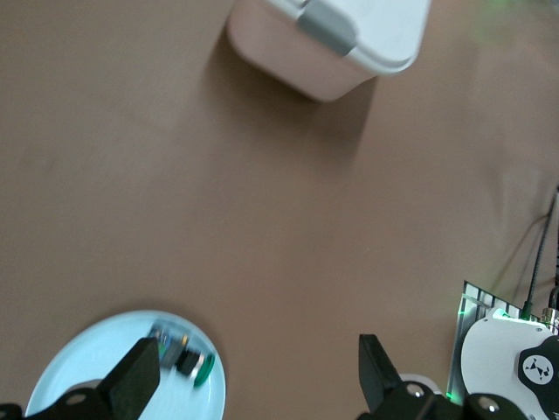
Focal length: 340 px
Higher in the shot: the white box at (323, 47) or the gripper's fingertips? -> The white box at (323, 47)
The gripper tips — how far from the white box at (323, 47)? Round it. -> 32 centimetres
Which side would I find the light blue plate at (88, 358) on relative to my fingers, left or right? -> Left
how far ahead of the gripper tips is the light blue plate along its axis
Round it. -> 17 centimetres
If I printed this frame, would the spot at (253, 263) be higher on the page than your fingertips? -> Yes
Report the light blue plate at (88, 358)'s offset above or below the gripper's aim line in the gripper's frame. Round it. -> Down 10 centimetres
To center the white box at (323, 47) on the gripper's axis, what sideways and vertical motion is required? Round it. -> Right 6 centimetres, up 22 centimetres
